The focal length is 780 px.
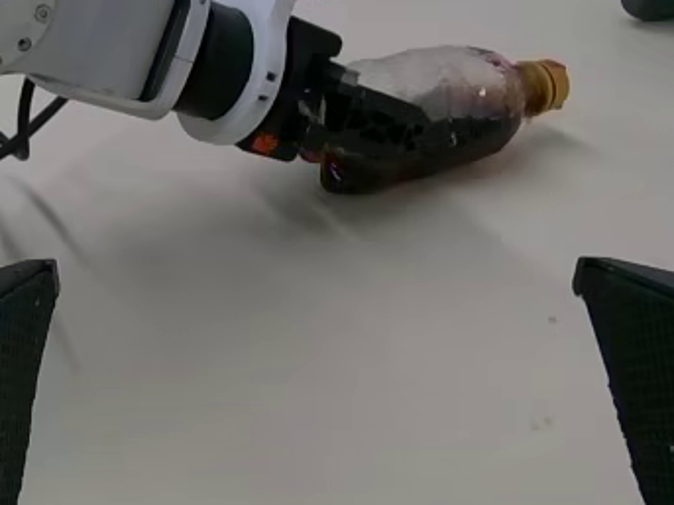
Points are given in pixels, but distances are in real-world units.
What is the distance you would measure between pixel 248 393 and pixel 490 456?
0.267ft

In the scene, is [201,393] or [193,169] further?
[193,169]

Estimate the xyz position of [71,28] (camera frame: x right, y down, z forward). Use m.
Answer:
(-0.090, -0.076, 0.251)

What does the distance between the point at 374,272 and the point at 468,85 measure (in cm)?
11.4

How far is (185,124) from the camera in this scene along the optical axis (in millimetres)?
313

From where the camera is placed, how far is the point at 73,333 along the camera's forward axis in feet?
0.95

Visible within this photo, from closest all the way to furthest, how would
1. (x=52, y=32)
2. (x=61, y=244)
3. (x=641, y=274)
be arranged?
(x=641, y=274), (x=52, y=32), (x=61, y=244)

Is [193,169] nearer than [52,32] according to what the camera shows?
No

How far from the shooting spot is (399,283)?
32.7cm

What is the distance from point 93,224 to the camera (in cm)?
34.9

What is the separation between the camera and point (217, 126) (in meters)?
0.30

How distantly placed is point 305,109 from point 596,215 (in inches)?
5.86

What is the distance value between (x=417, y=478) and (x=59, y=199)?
0.22m

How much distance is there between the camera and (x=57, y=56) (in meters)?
0.25

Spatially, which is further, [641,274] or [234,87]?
[234,87]

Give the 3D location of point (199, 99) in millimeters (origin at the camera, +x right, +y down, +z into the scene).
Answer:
(-53, -59, 295)

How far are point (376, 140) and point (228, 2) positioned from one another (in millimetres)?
92

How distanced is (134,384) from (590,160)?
0.27 meters

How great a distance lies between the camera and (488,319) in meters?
0.31

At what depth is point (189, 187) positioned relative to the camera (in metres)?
0.38

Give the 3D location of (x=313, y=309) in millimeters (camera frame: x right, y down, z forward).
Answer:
(-10, 23, 311)

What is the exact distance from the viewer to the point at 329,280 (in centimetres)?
32.7

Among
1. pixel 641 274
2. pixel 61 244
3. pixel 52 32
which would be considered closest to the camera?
pixel 641 274
